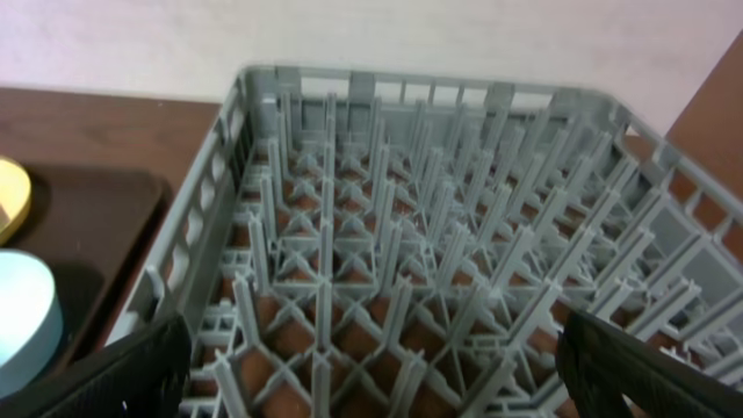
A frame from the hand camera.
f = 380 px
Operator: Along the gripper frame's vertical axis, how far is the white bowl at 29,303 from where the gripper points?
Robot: The gripper should go 12.1 cm down.
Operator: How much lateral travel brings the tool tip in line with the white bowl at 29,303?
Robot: Approximately 26.9 cm left.
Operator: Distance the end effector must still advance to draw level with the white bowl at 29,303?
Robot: Around 16.4 cm forward.
